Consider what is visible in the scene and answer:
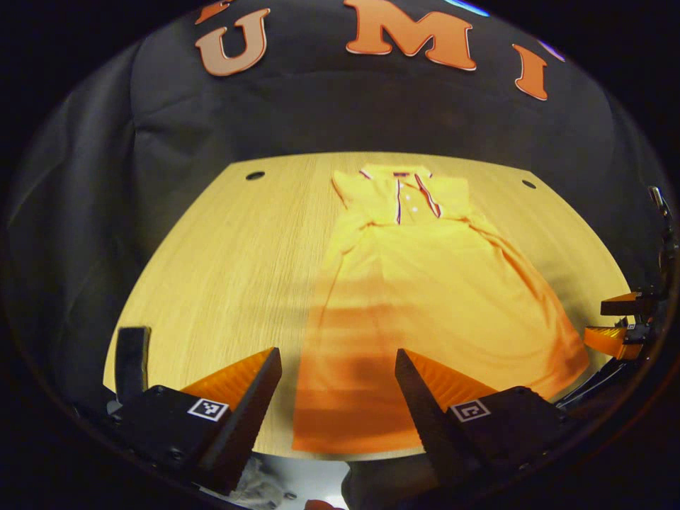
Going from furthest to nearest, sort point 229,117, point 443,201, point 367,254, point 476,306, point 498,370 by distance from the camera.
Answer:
point 229,117, point 443,201, point 367,254, point 476,306, point 498,370

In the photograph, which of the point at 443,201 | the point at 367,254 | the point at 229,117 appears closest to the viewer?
the point at 367,254

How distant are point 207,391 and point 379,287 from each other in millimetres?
227

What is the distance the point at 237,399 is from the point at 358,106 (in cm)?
68.3

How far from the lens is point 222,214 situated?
428 millimetres

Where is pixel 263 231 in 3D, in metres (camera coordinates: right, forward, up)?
(-0.132, 0.377, 0.046)

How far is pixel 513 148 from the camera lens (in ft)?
1.706

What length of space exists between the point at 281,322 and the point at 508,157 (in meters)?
0.869

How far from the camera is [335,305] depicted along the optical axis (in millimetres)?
260

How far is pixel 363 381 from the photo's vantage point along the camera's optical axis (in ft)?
0.627

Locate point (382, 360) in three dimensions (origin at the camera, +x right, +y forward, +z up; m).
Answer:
(0.044, 0.207, -0.122)

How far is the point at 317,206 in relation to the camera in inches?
16.67

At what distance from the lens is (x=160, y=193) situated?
55.2 cm

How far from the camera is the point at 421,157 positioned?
0.597 metres

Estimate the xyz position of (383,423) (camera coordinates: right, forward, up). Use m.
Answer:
(0.042, 0.153, -0.178)

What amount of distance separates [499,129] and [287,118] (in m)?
0.647

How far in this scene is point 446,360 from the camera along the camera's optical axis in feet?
0.647

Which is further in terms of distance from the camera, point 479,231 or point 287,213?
point 287,213

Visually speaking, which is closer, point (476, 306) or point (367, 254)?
point (476, 306)

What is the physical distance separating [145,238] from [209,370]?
0.665 meters

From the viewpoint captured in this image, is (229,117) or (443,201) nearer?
(443,201)

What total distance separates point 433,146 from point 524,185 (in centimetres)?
33.1

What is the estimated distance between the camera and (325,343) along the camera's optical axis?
0.740 ft
